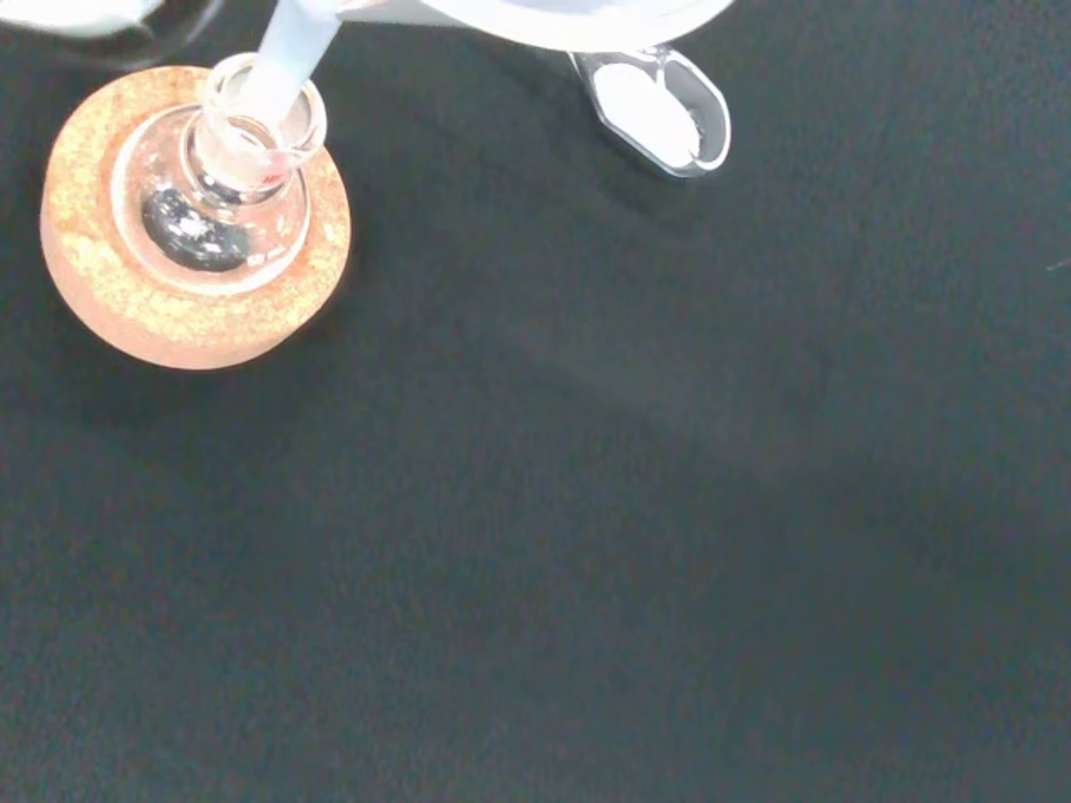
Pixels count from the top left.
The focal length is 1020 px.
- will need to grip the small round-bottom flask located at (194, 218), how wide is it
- 8.0 cm.
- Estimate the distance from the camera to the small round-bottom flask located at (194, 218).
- 26.0 cm.
